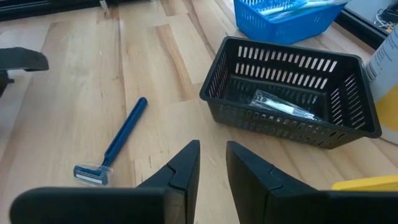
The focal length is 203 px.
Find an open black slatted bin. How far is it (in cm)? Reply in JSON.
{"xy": [292, 93], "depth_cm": 26.0}
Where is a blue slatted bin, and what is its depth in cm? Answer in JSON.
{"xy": [287, 20], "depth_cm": 28.1}
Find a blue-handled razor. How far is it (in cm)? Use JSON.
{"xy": [115, 143], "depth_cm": 22.0}
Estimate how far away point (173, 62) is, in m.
0.313
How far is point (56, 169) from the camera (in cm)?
21.1
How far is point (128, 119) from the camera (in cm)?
24.0
